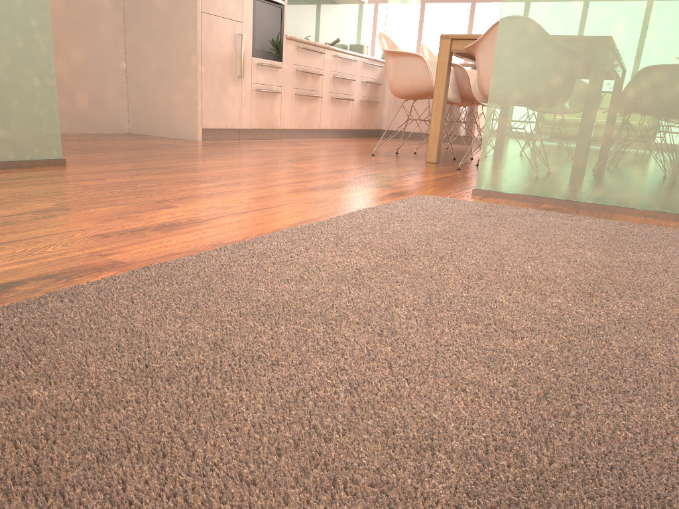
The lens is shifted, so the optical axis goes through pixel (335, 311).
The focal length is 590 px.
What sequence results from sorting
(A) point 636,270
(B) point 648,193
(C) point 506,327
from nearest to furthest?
1. (C) point 506,327
2. (A) point 636,270
3. (B) point 648,193

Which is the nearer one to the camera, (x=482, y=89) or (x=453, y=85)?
(x=482, y=89)

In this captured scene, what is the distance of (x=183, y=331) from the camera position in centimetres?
78

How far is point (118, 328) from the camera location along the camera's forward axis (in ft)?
2.55

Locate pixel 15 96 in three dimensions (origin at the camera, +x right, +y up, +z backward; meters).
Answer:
(-1.24, 0.84, -2.28)

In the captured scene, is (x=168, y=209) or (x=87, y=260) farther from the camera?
(x=168, y=209)

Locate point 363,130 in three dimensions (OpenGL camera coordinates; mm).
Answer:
(343, 2163, -7014)

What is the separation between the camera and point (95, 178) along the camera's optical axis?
221 cm

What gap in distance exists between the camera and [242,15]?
4629mm

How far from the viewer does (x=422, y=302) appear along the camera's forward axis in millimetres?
964

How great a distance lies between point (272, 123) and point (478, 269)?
177 inches

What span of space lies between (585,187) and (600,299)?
1.44 m

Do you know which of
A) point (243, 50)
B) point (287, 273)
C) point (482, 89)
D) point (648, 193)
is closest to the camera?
point (287, 273)

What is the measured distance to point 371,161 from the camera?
3.82 meters

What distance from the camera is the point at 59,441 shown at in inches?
20.0

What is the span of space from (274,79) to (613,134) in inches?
143

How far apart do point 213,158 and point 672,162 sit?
2.24 m

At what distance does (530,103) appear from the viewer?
2331mm

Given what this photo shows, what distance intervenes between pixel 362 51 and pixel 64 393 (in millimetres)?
7739

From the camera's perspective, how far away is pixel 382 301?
959mm

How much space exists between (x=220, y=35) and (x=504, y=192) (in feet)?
9.87

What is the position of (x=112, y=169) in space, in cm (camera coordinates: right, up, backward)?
(-95, 60, -249)

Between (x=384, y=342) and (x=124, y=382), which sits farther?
(x=384, y=342)
